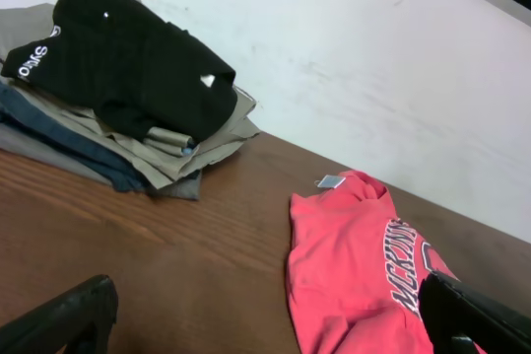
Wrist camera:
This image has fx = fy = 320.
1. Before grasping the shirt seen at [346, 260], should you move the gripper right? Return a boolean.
True
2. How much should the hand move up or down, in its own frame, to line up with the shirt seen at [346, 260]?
Down 0.186 m
